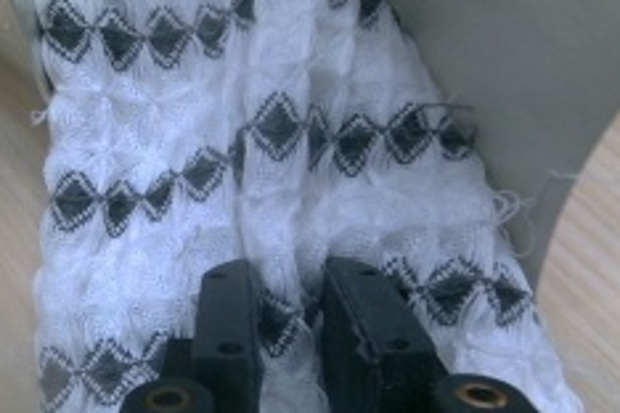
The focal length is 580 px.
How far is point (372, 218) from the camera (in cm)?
10.6
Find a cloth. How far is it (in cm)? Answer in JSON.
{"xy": [260, 141], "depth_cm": 10.8}
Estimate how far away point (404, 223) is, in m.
0.105
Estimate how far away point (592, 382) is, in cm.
11.9
